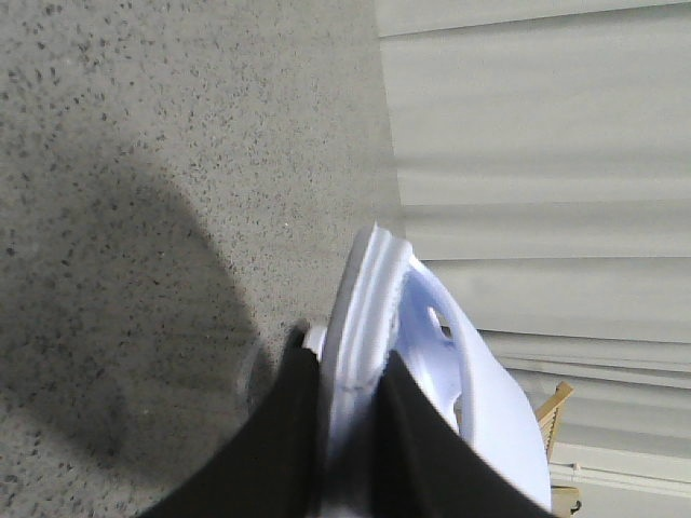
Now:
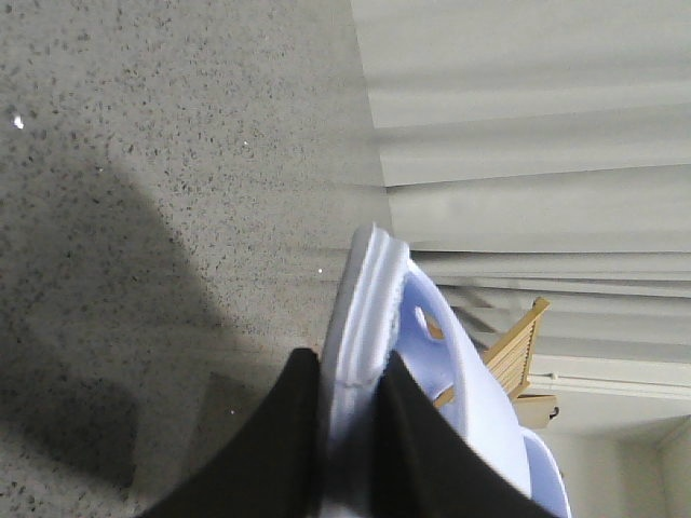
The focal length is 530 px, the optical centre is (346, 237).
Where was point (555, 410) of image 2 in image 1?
[577, 504]
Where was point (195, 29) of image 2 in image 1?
[252, 125]
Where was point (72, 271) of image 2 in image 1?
[130, 348]
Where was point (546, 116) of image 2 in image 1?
[571, 202]
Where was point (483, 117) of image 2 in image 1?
[508, 200]
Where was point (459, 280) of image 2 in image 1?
hidden
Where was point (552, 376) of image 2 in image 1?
[574, 466]
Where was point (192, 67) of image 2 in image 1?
[247, 158]
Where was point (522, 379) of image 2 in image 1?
hidden
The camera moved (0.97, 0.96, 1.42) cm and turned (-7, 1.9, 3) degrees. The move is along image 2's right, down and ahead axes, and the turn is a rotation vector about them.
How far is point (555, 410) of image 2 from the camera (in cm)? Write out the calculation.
Same point in image 1: (577, 504)
Lens distortion: small
Without the rotation = (577, 504) rotated by (7, -1.9, -3) degrees = (557, 413)
Disparity in y = 413 - 410 = 3 px, too small to triangulate
Estimated depth ≈ 155.8 cm
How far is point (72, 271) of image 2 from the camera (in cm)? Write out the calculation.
Same point in image 1: (130, 348)
Lens distortion: small
Without the rotation = (130, 348) rotated by (7, -1.9, -3) degrees = (118, 294)
Disparity in x = 118 - 72 = 46 px
Pixels from centre = 118 - 346 = -228 px
Depth = (focal length * move right - pixels from centre * move ahead) / disparity = (530 * 0.97 - (-228) * 1.42) / 46 = (514.1 - (-323.76)) / 46 = 837.86 / 46 = 18.2 cm
